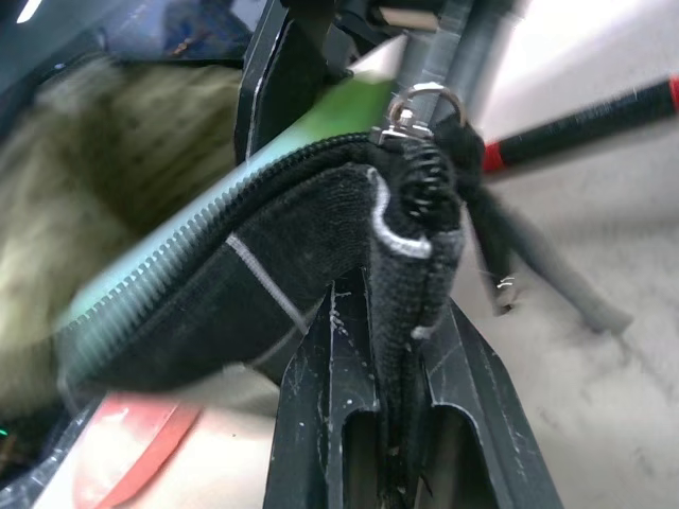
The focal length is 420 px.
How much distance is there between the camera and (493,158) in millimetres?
267

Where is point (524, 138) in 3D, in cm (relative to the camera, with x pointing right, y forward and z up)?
(11.2, 25.2, 7.3)

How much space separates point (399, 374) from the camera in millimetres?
62

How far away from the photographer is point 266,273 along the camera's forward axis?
84 millimetres

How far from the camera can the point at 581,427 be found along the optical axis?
5.66 inches

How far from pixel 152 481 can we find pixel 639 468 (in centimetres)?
33.3

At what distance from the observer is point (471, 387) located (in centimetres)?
6.1

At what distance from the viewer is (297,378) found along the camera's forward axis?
6.5 cm

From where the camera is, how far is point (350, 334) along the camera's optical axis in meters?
0.068

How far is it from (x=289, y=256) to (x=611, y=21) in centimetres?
30.5

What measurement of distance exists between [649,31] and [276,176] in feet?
0.911

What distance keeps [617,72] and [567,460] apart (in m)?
0.217

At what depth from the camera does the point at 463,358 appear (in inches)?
2.55

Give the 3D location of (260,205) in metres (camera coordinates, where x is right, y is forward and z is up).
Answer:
(-0.014, 0.074, 0.009)

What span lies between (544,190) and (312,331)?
0.649 ft

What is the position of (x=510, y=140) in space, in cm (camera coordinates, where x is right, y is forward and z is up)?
(10.7, 25.9, 7.4)

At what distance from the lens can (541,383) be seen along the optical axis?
162 mm

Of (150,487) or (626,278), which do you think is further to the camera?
(150,487)

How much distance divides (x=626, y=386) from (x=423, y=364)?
0.120 m

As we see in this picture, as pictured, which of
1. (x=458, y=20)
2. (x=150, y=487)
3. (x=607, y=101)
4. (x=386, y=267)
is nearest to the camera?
(x=386, y=267)

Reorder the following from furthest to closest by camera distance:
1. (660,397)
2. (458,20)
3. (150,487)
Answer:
(150,487), (660,397), (458,20)

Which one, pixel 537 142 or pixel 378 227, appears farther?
pixel 537 142

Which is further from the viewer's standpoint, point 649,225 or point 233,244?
point 649,225
